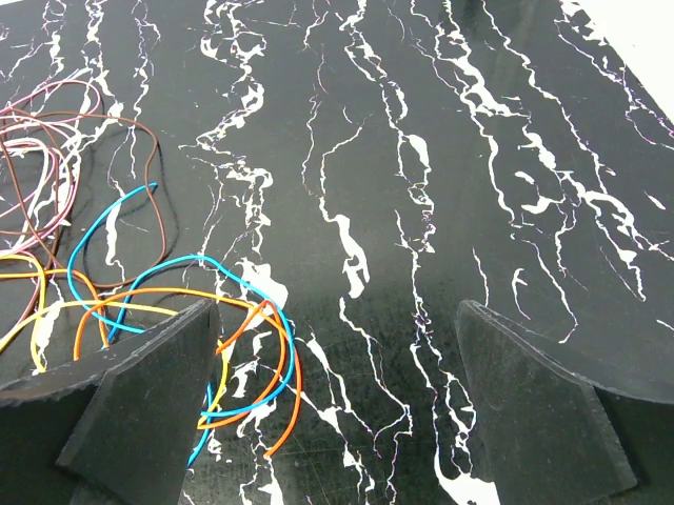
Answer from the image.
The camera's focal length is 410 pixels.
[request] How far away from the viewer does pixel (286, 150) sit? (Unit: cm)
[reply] Around 26.9 cm
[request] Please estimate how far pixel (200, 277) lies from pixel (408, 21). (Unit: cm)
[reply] Around 24.6 cm
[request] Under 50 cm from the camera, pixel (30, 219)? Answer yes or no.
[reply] Yes
